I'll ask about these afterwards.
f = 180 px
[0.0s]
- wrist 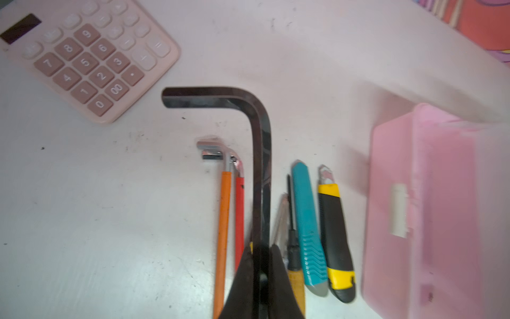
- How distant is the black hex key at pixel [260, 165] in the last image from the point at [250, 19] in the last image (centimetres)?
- The point at [250, 19] in the last image and the black hex key at pixel [260, 165] in the last image sit about 26.7 centimeters from each other.
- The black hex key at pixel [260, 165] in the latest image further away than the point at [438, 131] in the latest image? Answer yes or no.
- no
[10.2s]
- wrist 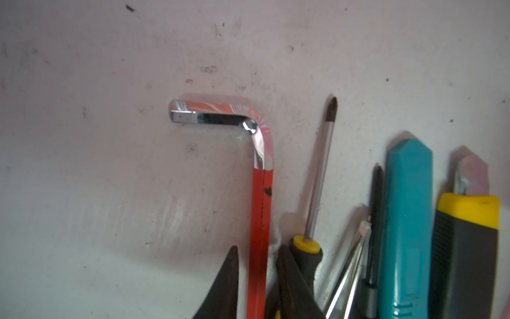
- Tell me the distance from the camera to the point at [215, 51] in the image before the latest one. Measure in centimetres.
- From the lens, the point at [215, 51] in the image before the latest one is about 23.9 centimeters away.
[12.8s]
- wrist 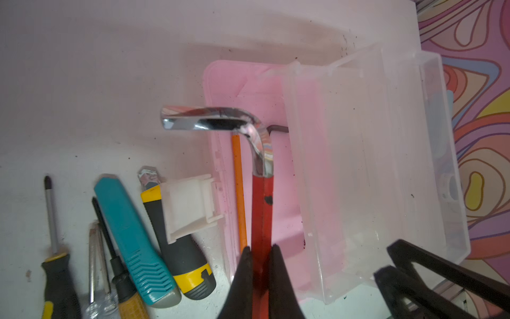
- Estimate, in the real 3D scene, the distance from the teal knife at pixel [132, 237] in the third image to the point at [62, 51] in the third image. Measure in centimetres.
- The vector from the teal knife at pixel [132, 237] in the third image to the point at [62, 51] in the third image has a length of 20.6 centimeters.
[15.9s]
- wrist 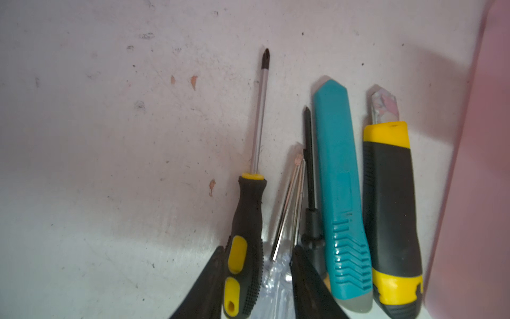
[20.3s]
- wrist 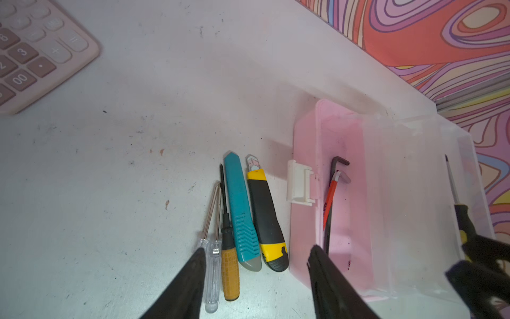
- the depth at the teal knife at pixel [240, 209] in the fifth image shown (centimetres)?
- The depth of the teal knife at pixel [240, 209] in the fifth image shown is 25.2 centimeters.
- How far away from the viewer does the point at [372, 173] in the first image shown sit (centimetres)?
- Measured from the camera, the point at [372, 173] in the first image shown is 27.6 centimeters away.
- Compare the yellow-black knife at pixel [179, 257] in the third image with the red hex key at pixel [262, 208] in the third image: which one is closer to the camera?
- Looking at the yellow-black knife at pixel [179, 257] in the third image and the red hex key at pixel [262, 208] in the third image, the camera sits closer to the red hex key.
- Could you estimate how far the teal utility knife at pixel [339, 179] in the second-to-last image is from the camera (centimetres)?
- The depth of the teal utility knife at pixel [339, 179] in the second-to-last image is 12.1 centimeters.
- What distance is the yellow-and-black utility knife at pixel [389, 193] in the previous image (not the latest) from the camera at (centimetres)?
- The yellow-and-black utility knife at pixel [389, 193] in the previous image (not the latest) has a depth from the camera of 12.5 centimeters.
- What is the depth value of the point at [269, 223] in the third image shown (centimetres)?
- Along the camera's viewing axis, the point at [269, 223] in the third image shown is 8.7 centimeters out.
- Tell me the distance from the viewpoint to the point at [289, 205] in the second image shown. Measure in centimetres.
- Along the camera's viewing axis, the point at [289, 205] in the second image shown is 10.4 centimeters out.
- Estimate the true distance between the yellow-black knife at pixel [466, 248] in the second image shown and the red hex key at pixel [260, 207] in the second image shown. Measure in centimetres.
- The distance from the yellow-black knife at pixel [466, 248] in the second image shown to the red hex key at pixel [260, 207] in the second image shown is 12.3 centimeters.
